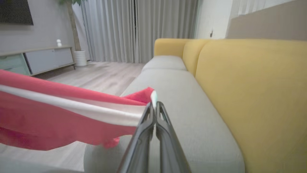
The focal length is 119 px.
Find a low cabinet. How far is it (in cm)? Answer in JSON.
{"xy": [36, 60], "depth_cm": 170.9}
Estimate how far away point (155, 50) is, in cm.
248.5
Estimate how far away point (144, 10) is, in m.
2.84
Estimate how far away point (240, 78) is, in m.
0.49
